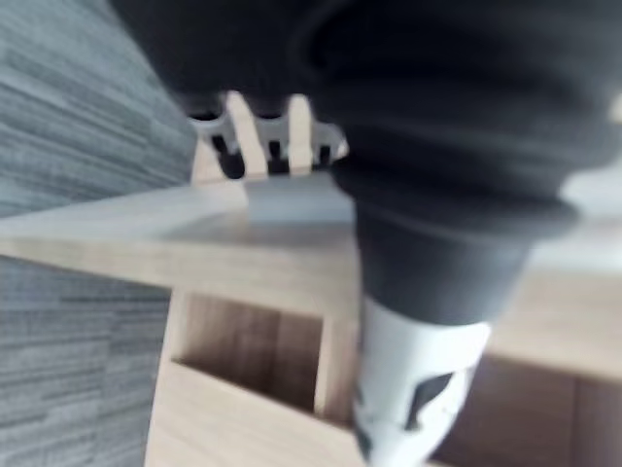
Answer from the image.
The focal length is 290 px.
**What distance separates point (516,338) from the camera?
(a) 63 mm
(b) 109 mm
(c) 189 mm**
a

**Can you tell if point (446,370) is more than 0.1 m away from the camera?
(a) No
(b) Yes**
a

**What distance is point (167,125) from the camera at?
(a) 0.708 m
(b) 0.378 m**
a

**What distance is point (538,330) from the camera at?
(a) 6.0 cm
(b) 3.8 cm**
a

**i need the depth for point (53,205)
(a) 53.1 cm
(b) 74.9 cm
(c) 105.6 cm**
a

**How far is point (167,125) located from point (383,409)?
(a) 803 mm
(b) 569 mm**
a

